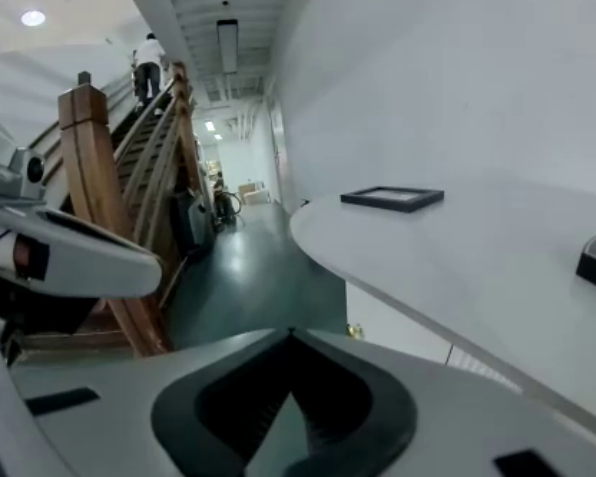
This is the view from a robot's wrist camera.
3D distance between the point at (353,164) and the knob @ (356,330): 112 centimeters
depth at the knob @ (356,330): 32 centimeters
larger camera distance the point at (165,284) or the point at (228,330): The point at (165,284)
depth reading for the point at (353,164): 124 centimeters
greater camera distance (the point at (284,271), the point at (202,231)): The point at (202,231)
